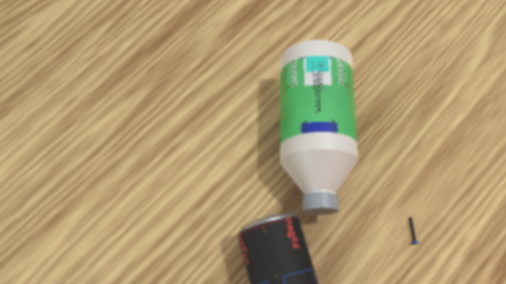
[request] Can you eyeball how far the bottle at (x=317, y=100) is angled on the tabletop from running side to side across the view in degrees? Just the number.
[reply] 89
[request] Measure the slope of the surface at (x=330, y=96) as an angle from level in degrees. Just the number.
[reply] 15
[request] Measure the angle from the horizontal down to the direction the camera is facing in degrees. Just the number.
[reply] 69
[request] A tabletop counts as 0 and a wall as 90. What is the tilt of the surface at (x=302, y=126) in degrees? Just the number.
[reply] 27
